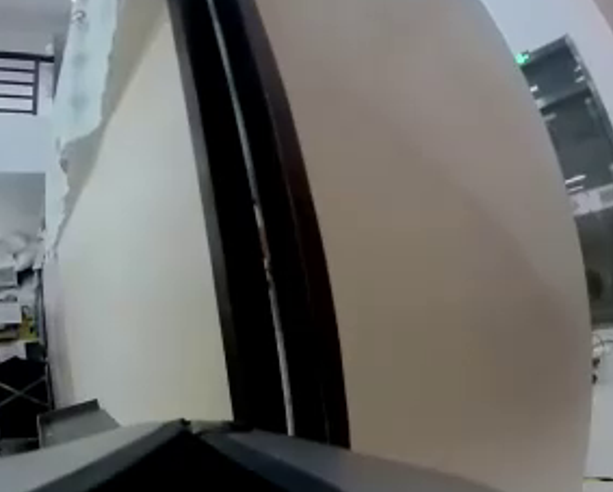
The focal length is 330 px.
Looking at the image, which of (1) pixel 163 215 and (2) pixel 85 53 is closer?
(1) pixel 163 215

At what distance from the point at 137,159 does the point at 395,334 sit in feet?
0.83

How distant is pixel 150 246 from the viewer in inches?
10.01

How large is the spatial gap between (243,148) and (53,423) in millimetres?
457

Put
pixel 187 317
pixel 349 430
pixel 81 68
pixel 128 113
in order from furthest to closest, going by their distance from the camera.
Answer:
pixel 81 68 → pixel 128 113 → pixel 187 317 → pixel 349 430

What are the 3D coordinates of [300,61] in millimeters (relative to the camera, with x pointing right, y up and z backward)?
(2, 124, -214)

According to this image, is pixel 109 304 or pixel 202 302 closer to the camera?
pixel 202 302

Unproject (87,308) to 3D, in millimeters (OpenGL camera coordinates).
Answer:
(-378, -113, -481)

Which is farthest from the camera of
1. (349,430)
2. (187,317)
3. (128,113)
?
(128,113)

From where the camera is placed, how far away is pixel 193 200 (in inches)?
7.96

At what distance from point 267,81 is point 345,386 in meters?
0.18

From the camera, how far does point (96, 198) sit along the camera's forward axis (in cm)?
39.2

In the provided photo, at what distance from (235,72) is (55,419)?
0.51 m

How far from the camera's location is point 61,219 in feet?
1.98

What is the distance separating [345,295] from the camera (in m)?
0.19

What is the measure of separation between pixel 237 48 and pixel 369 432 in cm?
25.4

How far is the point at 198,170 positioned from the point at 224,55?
8.6 centimetres

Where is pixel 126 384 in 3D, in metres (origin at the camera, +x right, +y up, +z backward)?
(-0.202, -0.167, -0.325)

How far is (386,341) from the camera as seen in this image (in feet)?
0.66

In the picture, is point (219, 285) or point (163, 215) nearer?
point (219, 285)

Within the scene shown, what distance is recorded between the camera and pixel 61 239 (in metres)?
0.72

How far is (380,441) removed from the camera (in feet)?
0.62

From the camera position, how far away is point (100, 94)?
0.30 metres
